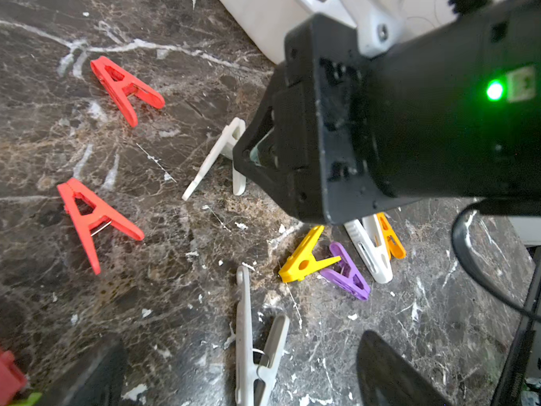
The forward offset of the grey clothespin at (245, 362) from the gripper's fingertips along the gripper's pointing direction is 3.1 cm.
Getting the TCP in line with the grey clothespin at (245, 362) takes 0.3 cm to the right and 5.6 cm down.
